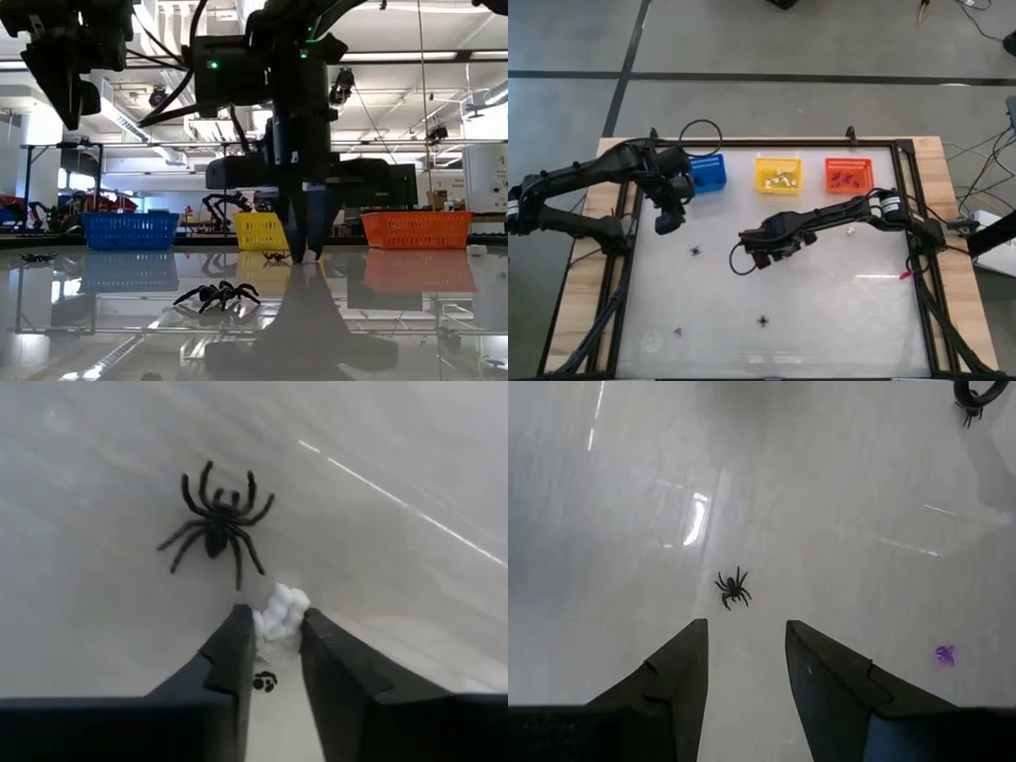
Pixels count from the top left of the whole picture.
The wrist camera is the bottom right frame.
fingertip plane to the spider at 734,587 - 157 mm
